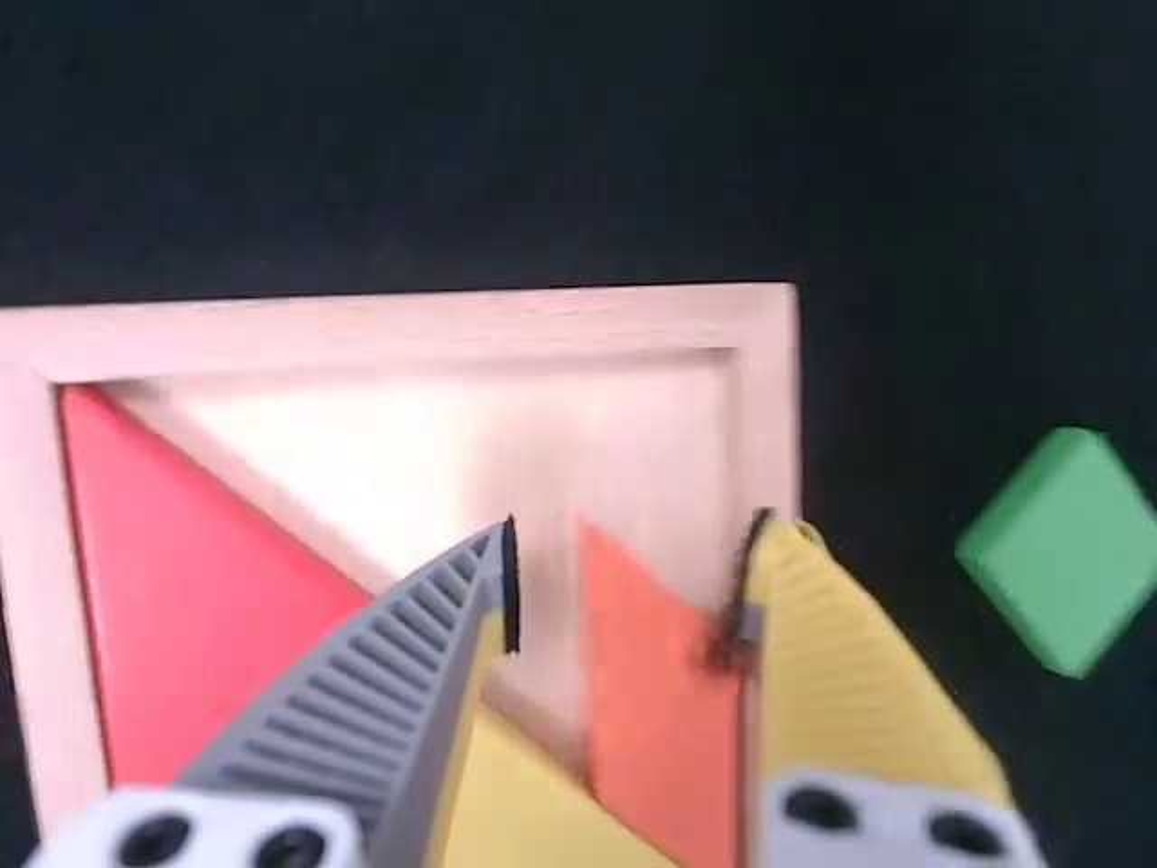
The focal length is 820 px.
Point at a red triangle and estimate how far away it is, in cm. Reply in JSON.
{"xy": [664, 715], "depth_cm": 14.3}
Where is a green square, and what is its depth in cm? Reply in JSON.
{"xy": [1062, 550], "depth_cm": 15.1}
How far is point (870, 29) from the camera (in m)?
0.14
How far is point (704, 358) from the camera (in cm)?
13.9
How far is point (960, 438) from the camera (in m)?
0.15
